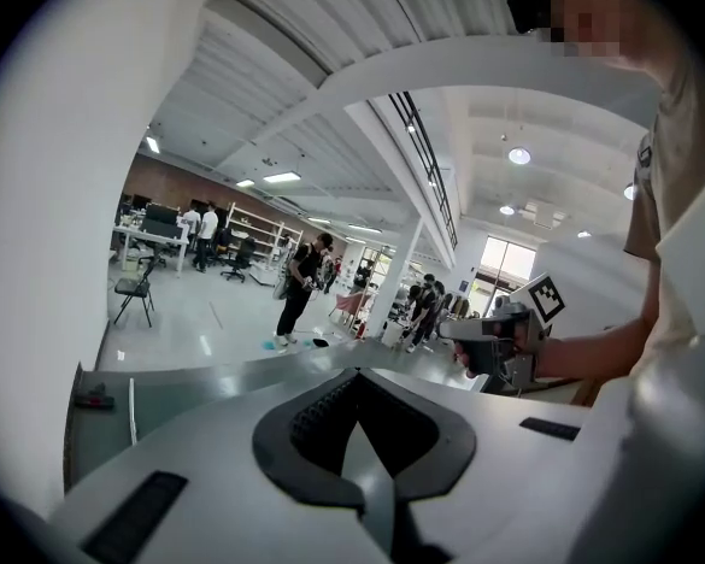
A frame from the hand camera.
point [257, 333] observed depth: 2528 mm
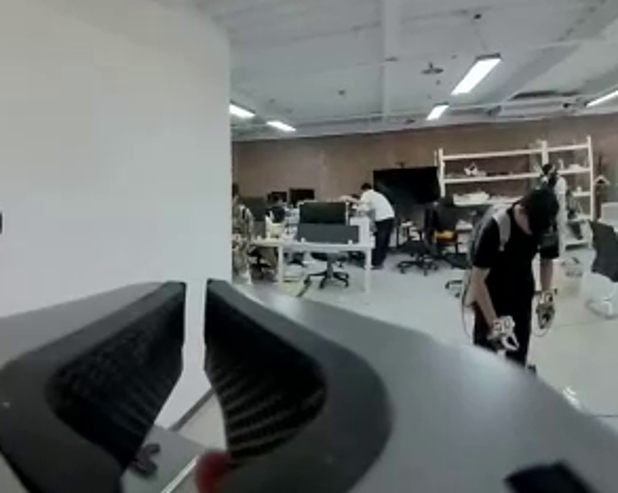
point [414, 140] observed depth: 5383 mm
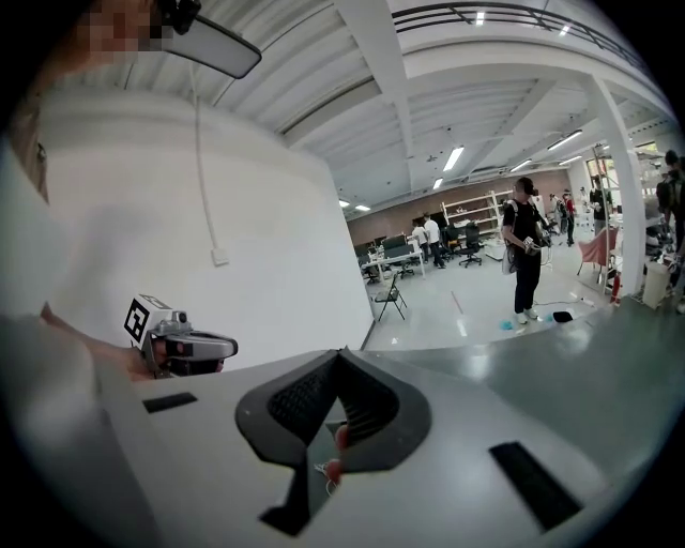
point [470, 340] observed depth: 1580 mm
